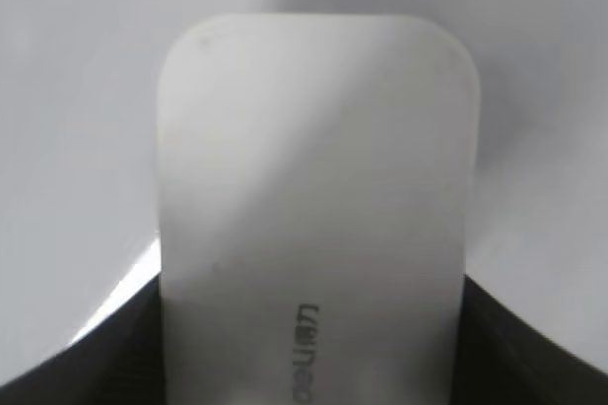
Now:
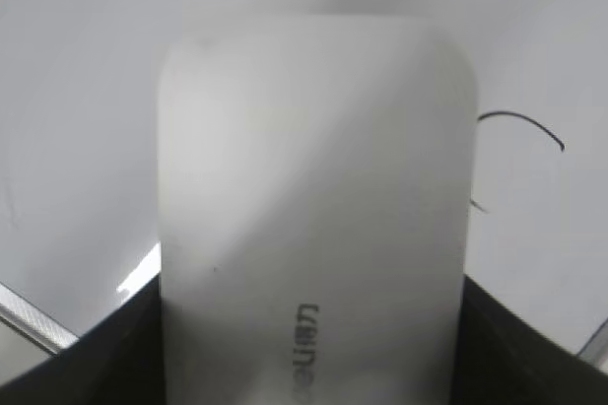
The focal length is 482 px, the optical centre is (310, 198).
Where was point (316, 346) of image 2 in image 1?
moved
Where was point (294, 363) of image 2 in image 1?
moved
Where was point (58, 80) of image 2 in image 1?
[51, 195]
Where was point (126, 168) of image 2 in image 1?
hidden
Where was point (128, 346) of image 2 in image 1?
on the gripper
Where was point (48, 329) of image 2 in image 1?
out of view
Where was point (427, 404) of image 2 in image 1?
moved
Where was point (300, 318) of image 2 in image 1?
moved
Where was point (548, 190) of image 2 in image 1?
out of view
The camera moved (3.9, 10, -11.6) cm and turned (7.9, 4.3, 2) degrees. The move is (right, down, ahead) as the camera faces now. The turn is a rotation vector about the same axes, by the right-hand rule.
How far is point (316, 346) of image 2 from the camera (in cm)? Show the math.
In image 1: it moved, so can't triangulate
Estimated depth ≈ 9.4 cm
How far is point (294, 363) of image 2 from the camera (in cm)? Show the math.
In image 1: it moved, so can't triangulate
Estimated depth ≈ 9.5 cm
